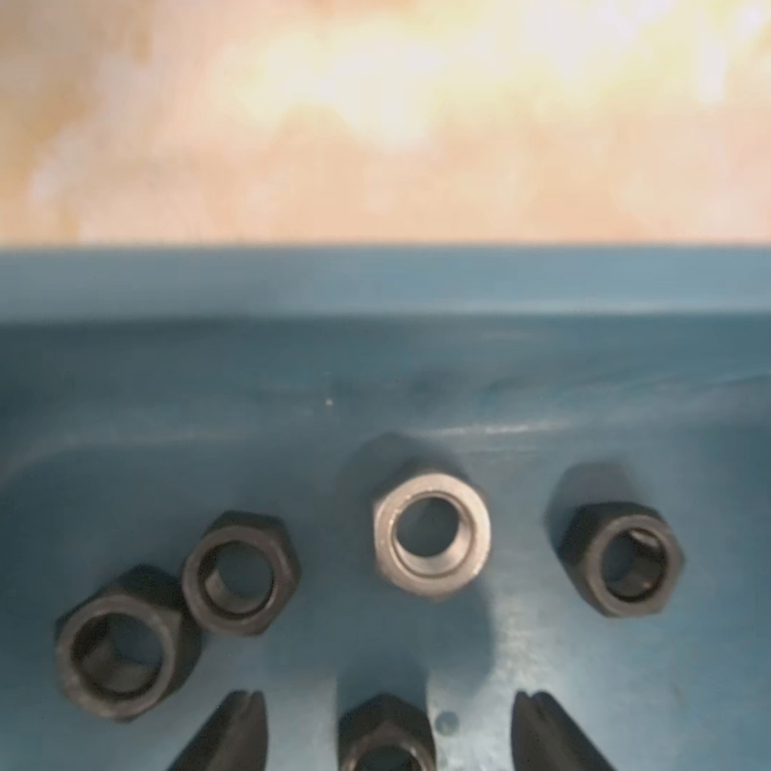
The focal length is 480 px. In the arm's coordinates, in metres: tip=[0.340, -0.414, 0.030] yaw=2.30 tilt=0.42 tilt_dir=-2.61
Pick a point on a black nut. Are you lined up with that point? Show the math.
Black nut: pixel (386, 762)
Where the gripper would land: (371, 678)
Error right in the picture ≈ 0.003 m
Error up in the picture ≈ -0.018 m
Picture right, in the arm's axes = (cos(yaw), sin(yaw)) = (cos(2.30), sin(2.30)) = (-0.666, 0.746)
Picture up, in the arm's axes = (-sin(yaw), cos(yaw)) = (-0.746, -0.666)
Move = error right · picture right + error up · picture up = 0.003 · (-0.666, 0.746) + (-0.018) · (-0.746, -0.666) = (0.011, 0.014) m
Target = tip + move = (0.340, -0.414) + (0.011, 0.014) = (0.351, -0.400) m
Length of the move = √(0.011² + 0.014²) = 0.018 m
Lined up (within 0.02 m)? 0.018 < 0.02, so yes
